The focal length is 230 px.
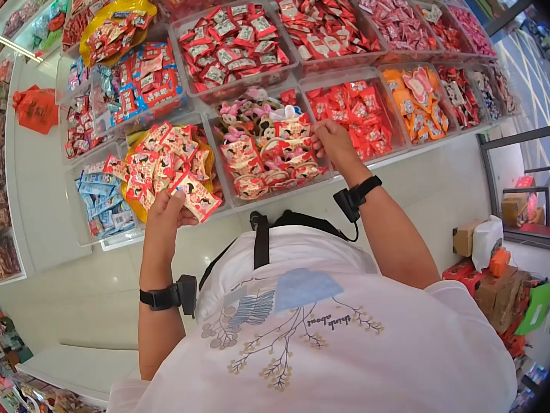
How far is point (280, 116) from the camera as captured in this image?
54.0cm

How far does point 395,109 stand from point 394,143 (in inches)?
4.31

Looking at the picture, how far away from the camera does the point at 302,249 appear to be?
0.380m

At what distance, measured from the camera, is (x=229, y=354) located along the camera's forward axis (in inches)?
6.65

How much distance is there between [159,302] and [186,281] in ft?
0.199

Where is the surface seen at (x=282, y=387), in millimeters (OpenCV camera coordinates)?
(12, 132, 135)

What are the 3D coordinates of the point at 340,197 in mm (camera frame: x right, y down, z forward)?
(137, -17, 470)

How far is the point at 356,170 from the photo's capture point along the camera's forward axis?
0.422 meters

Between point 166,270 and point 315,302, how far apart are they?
0.266 m

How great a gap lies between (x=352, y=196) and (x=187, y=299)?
35.6cm

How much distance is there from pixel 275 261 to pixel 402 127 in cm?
49.6

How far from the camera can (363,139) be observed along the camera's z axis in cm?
62.6

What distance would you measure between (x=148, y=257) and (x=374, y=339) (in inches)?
13.31

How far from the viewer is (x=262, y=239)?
40.8 cm

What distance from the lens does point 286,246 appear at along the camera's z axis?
0.384 metres

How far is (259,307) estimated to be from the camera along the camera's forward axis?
0.749ft

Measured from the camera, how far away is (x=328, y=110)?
0.590 metres

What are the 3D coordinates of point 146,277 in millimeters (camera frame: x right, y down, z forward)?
(-205, 119, 327)
